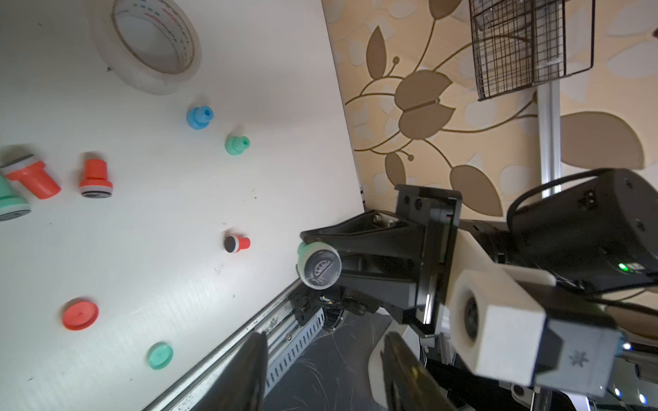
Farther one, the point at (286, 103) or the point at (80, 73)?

The point at (286, 103)

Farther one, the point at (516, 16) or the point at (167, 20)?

The point at (516, 16)

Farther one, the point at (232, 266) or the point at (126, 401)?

The point at (232, 266)

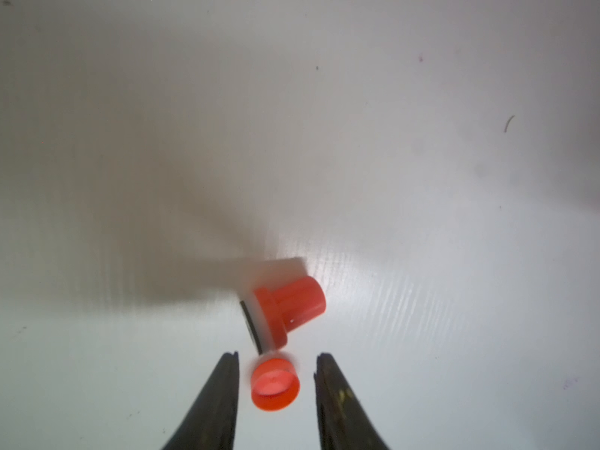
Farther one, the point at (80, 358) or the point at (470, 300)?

The point at (470, 300)

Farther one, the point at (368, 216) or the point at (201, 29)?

The point at (368, 216)

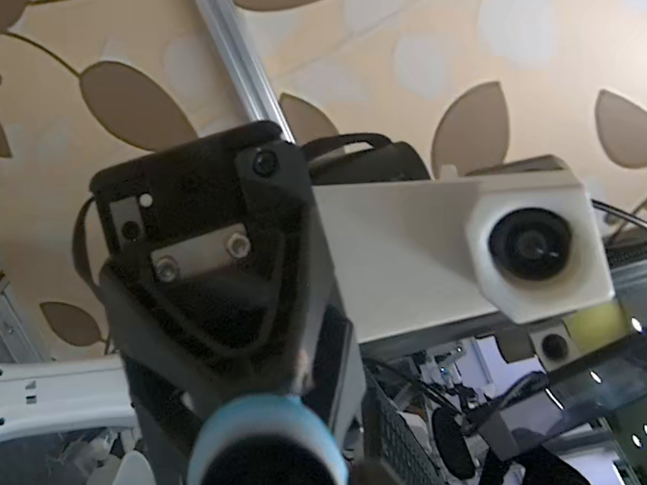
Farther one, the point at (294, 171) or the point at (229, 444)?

The point at (294, 171)

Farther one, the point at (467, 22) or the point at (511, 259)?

The point at (467, 22)

